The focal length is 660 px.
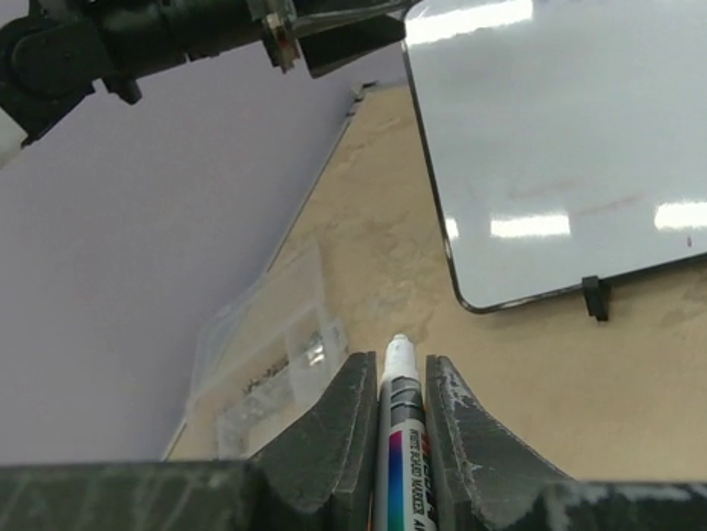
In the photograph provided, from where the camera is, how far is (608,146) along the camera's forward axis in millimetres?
494

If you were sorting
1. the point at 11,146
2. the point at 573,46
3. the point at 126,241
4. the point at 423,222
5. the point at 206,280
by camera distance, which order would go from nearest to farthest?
the point at 11,146, the point at 573,46, the point at 423,222, the point at 126,241, the point at 206,280

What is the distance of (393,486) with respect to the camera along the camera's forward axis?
100 millimetres

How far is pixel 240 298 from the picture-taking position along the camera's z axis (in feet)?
2.894

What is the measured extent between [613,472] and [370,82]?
726mm

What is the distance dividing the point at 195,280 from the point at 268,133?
0.233 metres

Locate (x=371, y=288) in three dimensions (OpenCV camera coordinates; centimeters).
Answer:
(2.1, 2.5, 72.4)

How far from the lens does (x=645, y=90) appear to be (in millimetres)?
477

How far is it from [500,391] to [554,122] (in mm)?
225

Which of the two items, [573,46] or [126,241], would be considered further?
[126,241]

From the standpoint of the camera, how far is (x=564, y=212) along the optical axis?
51.6cm

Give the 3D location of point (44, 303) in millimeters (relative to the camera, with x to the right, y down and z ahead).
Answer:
(-340, 42, 762)

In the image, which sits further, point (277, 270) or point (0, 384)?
point (277, 270)

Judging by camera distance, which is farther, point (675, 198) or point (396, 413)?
point (675, 198)

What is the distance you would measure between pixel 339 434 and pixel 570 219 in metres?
0.455

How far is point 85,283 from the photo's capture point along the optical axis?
0.791 m

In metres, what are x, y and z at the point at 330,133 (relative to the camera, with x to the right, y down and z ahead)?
(-0.033, -0.204, 1.026)

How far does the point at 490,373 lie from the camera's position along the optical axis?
0.558m

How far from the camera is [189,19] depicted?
43.5 centimetres

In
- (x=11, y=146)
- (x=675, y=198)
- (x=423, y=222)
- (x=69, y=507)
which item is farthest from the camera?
(x=423, y=222)

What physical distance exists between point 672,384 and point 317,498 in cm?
44.9

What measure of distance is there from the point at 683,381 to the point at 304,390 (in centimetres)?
36.3

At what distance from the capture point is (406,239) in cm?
73.2
